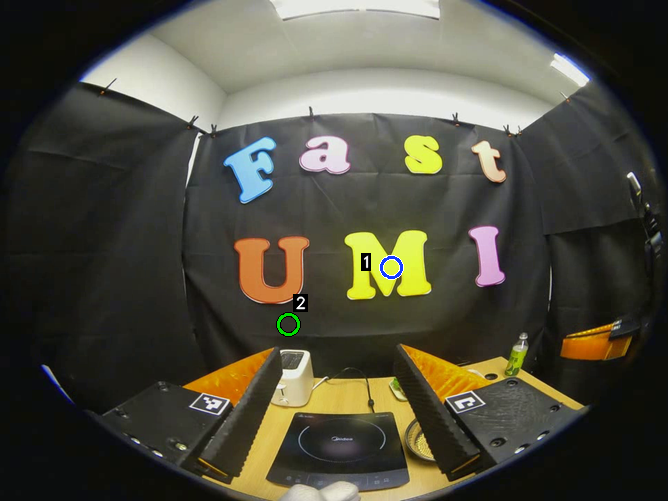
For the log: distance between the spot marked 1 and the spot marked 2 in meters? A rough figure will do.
The direct distance between the spot marked 1 and the spot marked 2 works out to 0.47 meters.
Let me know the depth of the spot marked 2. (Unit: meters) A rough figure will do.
From the lens, the spot marked 2 is about 0.81 meters away.
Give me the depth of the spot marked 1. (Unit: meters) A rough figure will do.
The spot marked 1 lies at roughly 0.83 meters from the camera.
